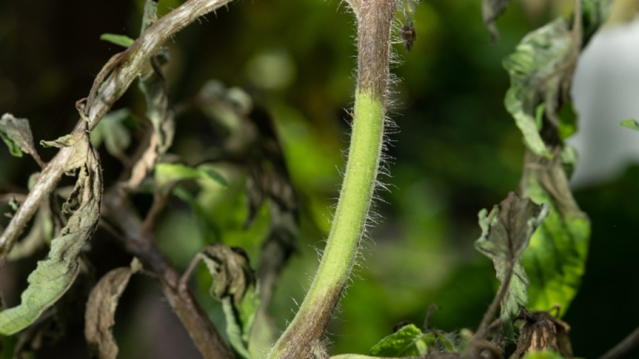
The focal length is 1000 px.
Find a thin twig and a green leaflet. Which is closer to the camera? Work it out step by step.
Thin twig: at (494, 305), depth: about 24.8 cm
Green leaflet: at (553, 235), depth: about 35.0 cm
Depths: 24.8 < 35.0
Closer to the camera: thin twig
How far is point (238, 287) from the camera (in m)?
0.319
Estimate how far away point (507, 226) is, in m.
0.256
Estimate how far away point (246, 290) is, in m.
0.323
